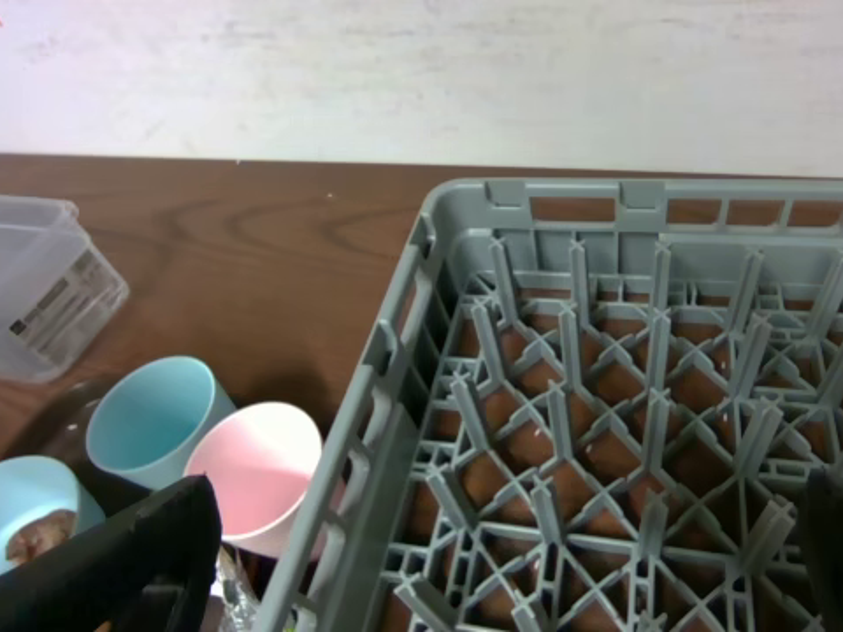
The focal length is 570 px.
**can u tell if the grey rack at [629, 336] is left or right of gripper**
right

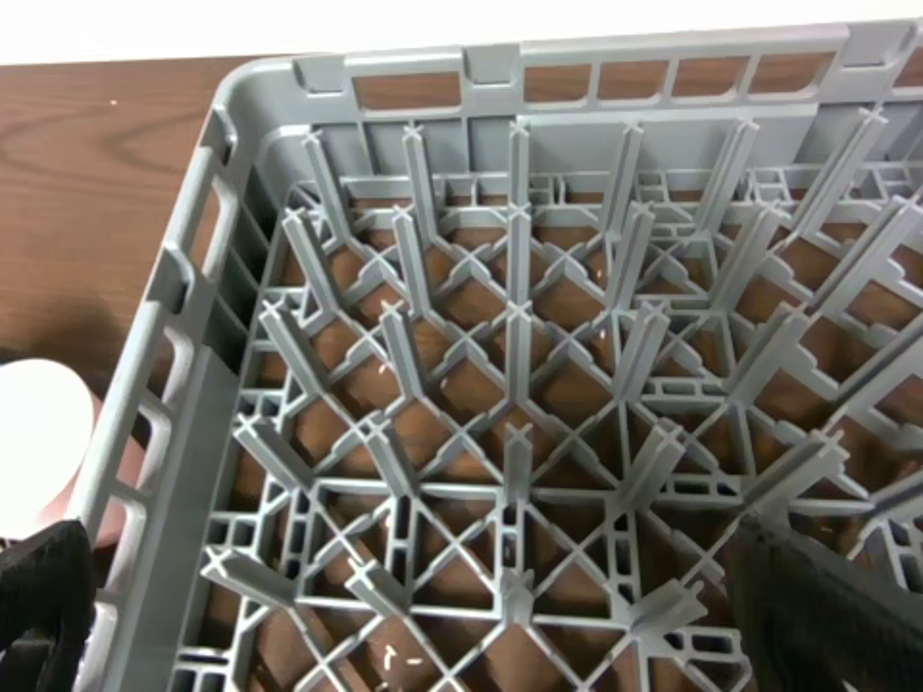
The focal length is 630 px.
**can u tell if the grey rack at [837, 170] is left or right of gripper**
right

